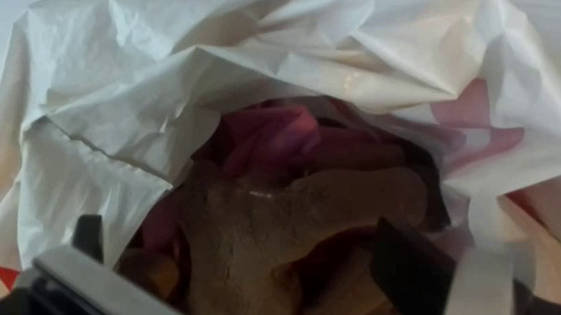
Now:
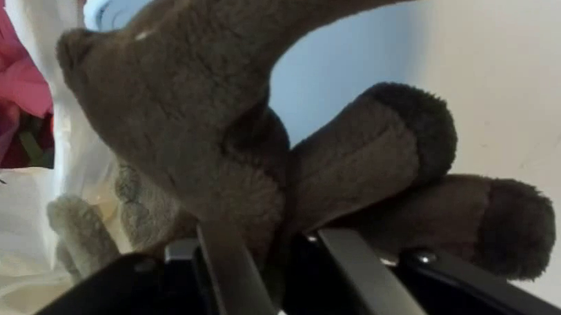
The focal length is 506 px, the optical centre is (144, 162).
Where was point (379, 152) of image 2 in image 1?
moved
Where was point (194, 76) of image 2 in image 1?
moved
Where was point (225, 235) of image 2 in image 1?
on the gripper
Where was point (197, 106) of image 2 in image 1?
moved
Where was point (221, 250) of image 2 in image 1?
on the gripper
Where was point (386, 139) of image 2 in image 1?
moved
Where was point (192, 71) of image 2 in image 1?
moved
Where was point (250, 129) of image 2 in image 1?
moved
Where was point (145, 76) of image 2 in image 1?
moved
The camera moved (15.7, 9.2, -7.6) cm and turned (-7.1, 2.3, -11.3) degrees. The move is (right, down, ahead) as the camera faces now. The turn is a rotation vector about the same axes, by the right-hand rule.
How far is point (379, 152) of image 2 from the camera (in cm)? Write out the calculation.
Match in image 1: it moved, so can't triangulate
Depth ≈ 12.7 cm
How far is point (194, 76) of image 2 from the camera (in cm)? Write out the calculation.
Match in image 1: it moved, so can't triangulate
Depth ≈ 11.9 cm
